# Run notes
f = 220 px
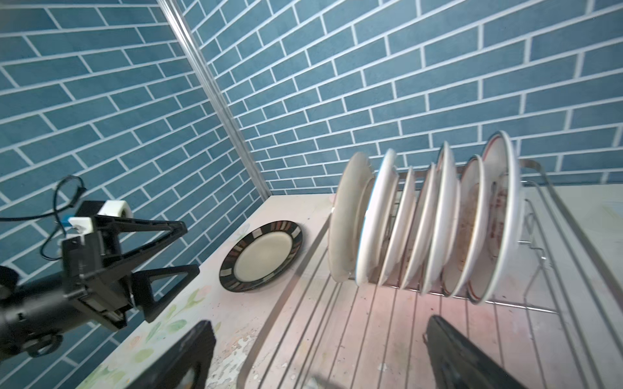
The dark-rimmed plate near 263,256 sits 0.568 metres from the camera.
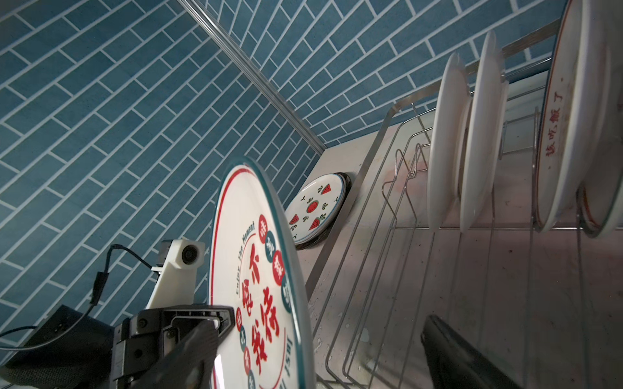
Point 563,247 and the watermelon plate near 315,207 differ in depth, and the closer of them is point 563,247.
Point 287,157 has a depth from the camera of 0.838 metres.
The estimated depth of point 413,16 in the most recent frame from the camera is 0.407 metres.
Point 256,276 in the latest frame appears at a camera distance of 0.151 metres.
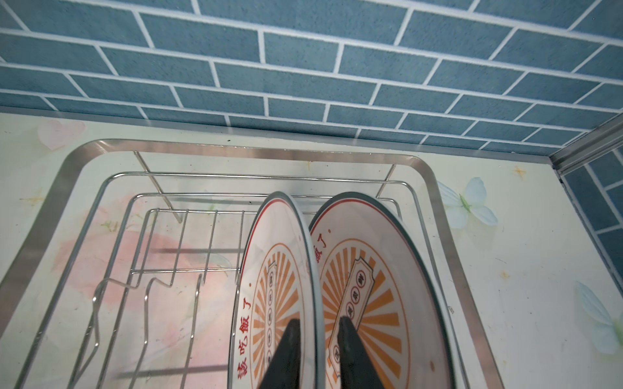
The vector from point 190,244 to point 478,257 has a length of 0.383 metres.
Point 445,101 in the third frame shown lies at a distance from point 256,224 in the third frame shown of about 0.325 metres.
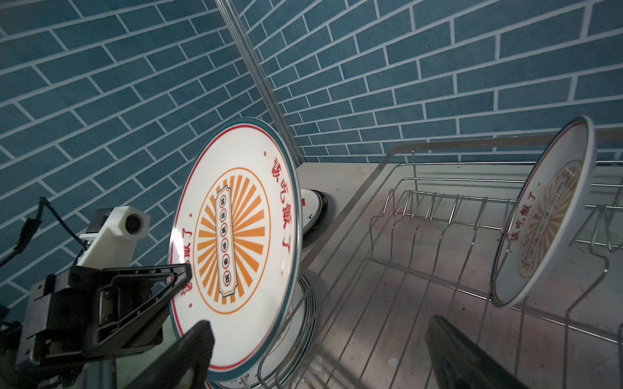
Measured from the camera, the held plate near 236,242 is 0.177 metres away.
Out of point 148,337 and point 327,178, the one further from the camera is point 327,178.
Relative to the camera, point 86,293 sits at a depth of 0.172 metres.
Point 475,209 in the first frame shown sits 0.228 metres from the camera.
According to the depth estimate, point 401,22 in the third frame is 0.239 metres from the camera.
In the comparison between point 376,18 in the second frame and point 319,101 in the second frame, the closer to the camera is point 376,18 in the second frame.
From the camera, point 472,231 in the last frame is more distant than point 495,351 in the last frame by 0.117 metres.
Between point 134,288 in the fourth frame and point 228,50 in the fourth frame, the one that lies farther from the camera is point 228,50 in the fourth frame.
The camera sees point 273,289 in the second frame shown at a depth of 0.124 metres.
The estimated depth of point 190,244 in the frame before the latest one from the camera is 0.262 metres.
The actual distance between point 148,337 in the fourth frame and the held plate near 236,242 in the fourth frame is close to 0.102 metres.
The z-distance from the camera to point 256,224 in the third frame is 0.188 metres.
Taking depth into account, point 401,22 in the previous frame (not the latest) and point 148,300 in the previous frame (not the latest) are 0.391 metres apart.
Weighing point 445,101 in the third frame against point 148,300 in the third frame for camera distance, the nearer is point 148,300 in the third frame.
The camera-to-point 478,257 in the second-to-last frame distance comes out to 0.310 metres.
